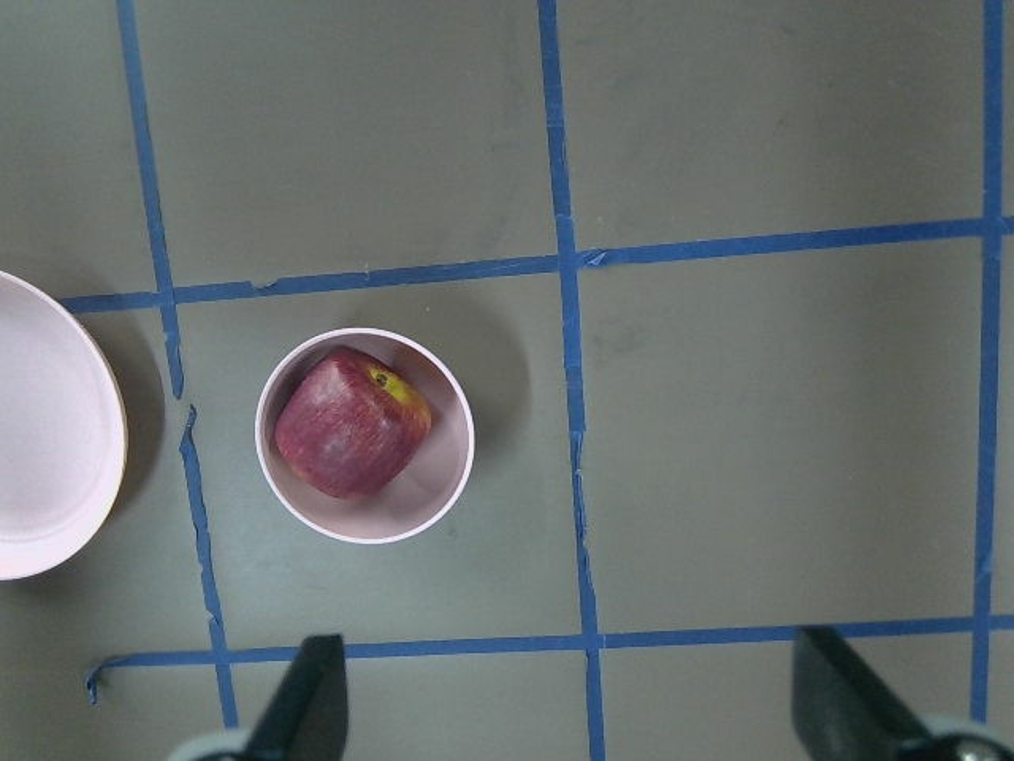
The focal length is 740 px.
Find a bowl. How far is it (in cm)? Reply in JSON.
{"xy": [60, 411], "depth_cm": 45.7}
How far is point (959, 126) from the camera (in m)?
0.40
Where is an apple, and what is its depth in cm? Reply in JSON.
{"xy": [354, 424], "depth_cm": 37.9}
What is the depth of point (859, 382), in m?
0.42
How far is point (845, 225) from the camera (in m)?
0.41
